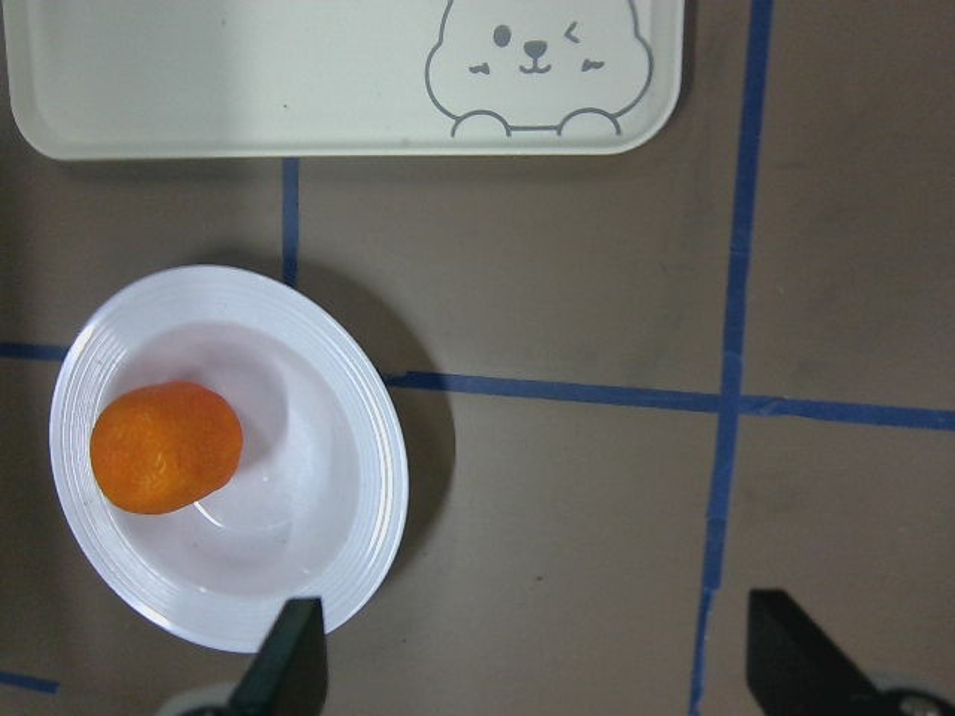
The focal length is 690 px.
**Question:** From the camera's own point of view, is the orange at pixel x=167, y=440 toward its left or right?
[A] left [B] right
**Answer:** A

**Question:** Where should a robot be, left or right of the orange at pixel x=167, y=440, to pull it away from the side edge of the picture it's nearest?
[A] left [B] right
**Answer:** B

